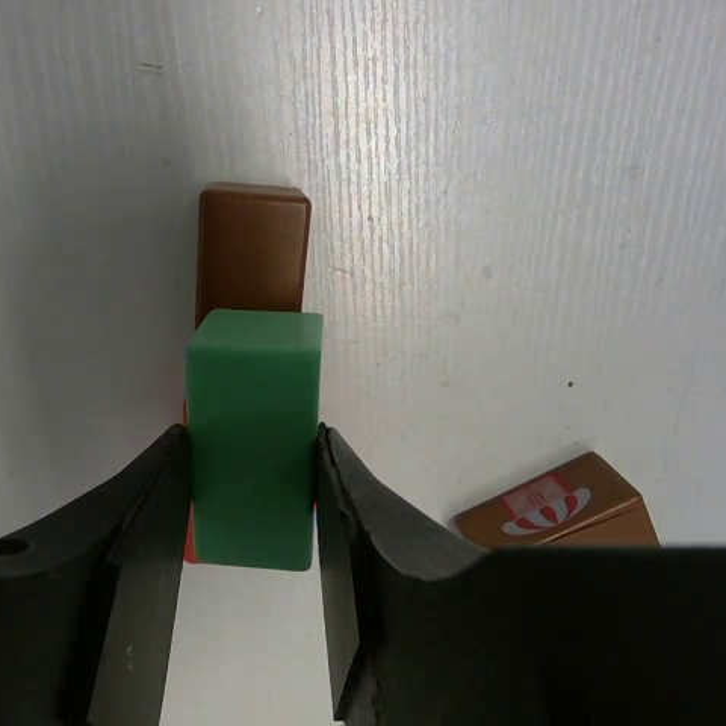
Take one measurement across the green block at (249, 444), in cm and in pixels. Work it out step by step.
Actual span: about 6.5 cm
Edges: (245, 566), (255, 312)
Span in the image = sqrt((255 - 245)^2 + (566 - 312)^2) = 254 px
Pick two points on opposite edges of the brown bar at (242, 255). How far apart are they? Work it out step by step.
Actual span: about 2.9 cm
Edges: (198, 254), (305, 258)
Span in the image = sqrt((305 - 198)^2 + (258 - 254)^2) = 107 px
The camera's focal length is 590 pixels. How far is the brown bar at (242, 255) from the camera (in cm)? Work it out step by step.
Distance from the camera = focal length * actual span / span in the image = 590 * 2.9 / 107 = 16.0 cm
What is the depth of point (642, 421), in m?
0.22
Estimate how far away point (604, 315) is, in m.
0.20
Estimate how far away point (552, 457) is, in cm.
22.4
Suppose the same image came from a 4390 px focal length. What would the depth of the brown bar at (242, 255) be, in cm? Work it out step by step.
Distance from the camera = focal length * actual span / span in the image = 4390 * 2.9 / 107 = 119.0 cm
